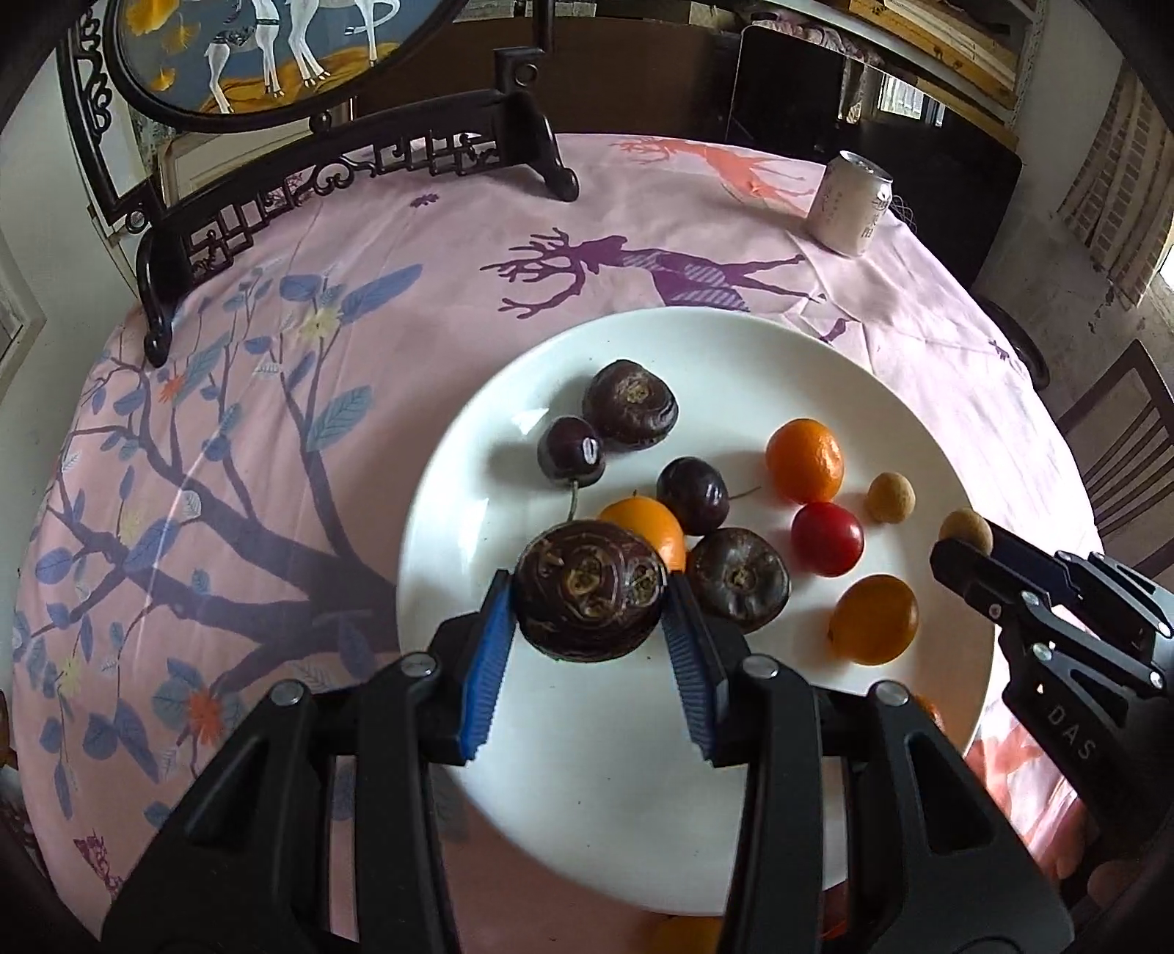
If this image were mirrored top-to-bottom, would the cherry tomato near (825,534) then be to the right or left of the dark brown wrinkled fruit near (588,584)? right
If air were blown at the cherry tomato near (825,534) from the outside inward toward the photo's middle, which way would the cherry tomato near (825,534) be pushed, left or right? left
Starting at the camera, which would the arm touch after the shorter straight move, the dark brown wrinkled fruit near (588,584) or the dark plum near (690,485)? the dark brown wrinkled fruit
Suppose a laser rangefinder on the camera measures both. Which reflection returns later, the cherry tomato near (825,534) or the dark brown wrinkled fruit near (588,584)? the cherry tomato
